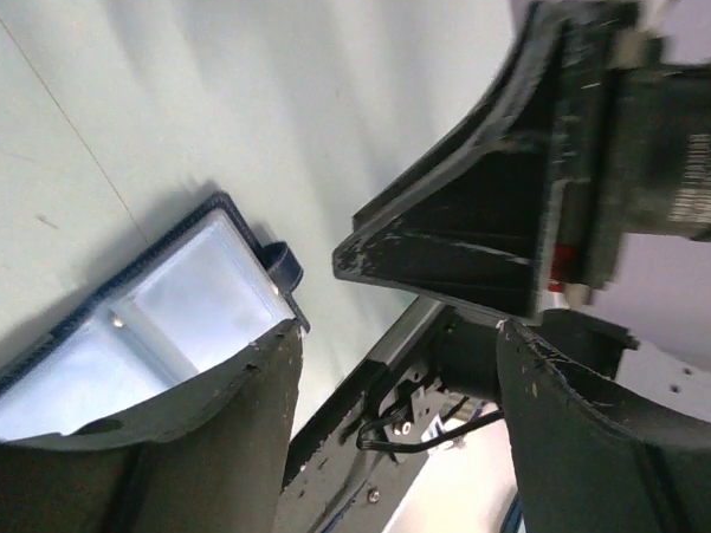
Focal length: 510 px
Pick the nearer of the point at (x=451, y=60) and the point at (x=324, y=112).
(a) the point at (x=451, y=60)
(b) the point at (x=324, y=112)
b
Out of the point at (x=56, y=292) and the point at (x=254, y=234), which one is the farther away?
(a) the point at (x=254, y=234)
(b) the point at (x=56, y=292)
a
Identify whichever of the point at (x=691, y=71) and the point at (x=490, y=473) lies farther from the camera.
(a) the point at (x=490, y=473)
(b) the point at (x=691, y=71)
a
depth from camera for the point at (x=213, y=346)
(a) 0.12 m
(b) 0.25 m
b
